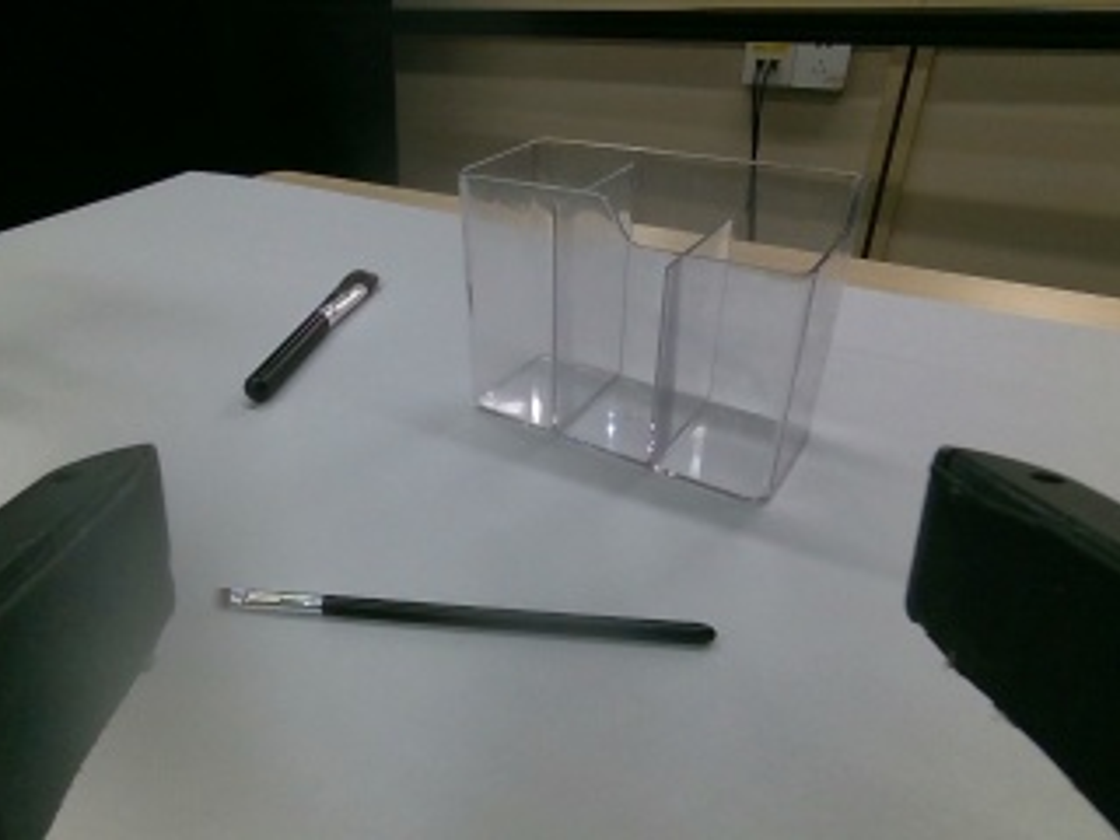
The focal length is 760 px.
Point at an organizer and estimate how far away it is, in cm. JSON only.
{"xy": [656, 257], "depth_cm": 23.9}
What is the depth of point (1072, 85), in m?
1.141
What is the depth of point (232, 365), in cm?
37.1
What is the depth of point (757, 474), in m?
0.258
